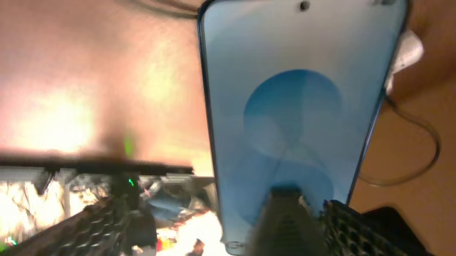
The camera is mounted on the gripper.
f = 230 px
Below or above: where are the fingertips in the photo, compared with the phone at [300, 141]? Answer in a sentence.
In the photo, the fingertips are below the phone at [300, 141].
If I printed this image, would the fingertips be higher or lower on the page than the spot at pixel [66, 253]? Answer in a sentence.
The fingertips are higher in the image.
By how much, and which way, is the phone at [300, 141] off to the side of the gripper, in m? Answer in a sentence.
The lateral offset of the phone at [300, 141] from the gripper fingertips is 0.035 meters to the right.
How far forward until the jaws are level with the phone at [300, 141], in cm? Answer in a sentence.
Along the tool axis, the phone at [300, 141] sits beyond the tool tip by 2.6 centimeters.
